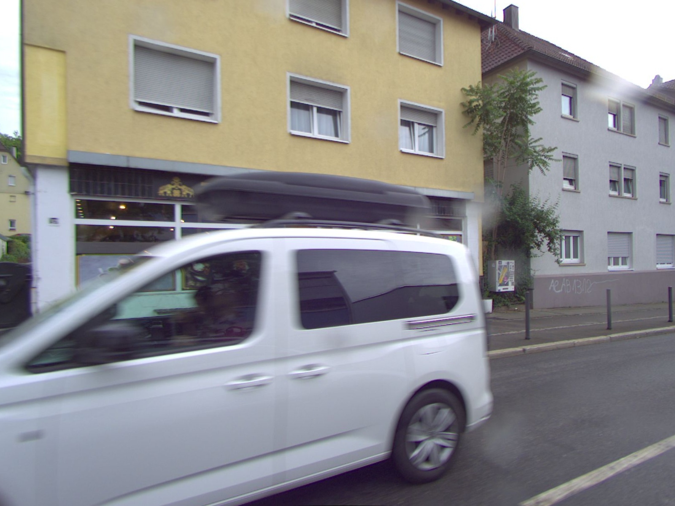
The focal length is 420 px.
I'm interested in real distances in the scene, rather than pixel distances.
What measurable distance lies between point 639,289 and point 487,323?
20656mm

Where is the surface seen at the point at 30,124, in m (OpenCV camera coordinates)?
(-5.75, -2.31, 7.90)

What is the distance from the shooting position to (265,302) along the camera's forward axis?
137 inches

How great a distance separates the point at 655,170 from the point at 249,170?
69.6 ft

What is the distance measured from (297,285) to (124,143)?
24.1 ft

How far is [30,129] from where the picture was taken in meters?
7.82

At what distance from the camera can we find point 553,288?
15.9 m

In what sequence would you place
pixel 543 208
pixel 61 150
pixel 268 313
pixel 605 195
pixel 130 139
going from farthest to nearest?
pixel 605 195 > pixel 543 208 > pixel 130 139 > pixel 61 150 > pixel 268 313

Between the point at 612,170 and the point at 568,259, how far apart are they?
5.33 meters

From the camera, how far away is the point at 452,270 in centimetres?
321

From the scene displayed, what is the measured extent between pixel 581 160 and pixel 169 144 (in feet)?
53.1

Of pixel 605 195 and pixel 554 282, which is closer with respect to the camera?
pixel 554 282

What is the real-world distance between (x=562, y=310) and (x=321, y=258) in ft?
43.4

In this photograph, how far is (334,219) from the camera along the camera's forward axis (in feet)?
11.1

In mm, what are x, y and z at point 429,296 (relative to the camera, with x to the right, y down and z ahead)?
(686, 313, 3086)

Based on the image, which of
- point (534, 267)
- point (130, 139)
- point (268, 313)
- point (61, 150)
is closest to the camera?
point (268, 313)

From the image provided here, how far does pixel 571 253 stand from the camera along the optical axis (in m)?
17.5

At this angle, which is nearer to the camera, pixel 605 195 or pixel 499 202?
pixel 499 202

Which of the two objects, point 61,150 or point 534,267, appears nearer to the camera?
point 61,150

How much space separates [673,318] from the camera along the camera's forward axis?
10804 mm

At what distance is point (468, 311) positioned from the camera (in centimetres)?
324

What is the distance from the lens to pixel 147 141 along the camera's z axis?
879cm

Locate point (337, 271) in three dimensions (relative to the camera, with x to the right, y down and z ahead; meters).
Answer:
(0.00, 0.12, 2.73)
